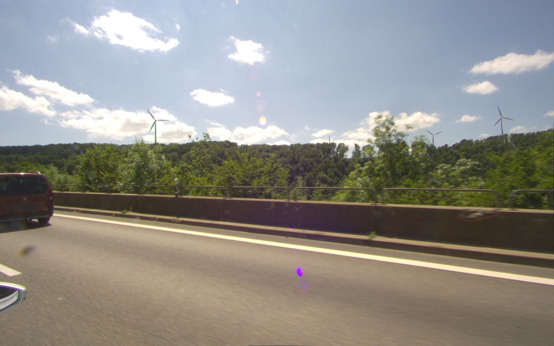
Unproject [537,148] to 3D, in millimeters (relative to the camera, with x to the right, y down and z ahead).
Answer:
(12220, -1353, 13285)

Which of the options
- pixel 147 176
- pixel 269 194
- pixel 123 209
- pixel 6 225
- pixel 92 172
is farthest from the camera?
pixel 92 172

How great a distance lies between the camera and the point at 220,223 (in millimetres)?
8939

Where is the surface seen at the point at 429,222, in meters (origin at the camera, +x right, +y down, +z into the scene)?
(3.39, 0.94, 6.30)

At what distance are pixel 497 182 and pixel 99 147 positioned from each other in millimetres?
30059

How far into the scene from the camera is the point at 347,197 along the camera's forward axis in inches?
628

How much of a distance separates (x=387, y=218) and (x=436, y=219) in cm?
101

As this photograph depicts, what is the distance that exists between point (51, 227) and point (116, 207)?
3649 mm

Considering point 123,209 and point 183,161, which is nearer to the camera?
point 123,209

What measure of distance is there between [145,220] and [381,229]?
27.3 ft

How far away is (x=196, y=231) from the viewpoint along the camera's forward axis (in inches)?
327

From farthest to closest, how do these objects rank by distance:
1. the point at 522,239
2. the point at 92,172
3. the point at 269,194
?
the point at 92,172
the point at 269,194
the point at 522,239

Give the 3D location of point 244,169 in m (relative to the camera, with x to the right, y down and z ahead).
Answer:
(-1.93, -0.50, 16.68)

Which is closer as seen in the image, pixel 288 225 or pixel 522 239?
pixel 522 239

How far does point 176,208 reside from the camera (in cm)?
1084

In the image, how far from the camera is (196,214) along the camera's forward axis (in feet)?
33.6

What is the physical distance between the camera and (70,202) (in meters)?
15.3

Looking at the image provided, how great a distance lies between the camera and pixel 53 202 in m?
9.68

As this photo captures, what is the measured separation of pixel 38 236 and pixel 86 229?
1159mm

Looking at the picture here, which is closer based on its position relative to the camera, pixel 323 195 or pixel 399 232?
pixel 399 232

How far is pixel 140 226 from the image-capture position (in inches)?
368

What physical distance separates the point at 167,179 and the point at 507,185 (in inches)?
844

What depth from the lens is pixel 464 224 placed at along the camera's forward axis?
5943 mm
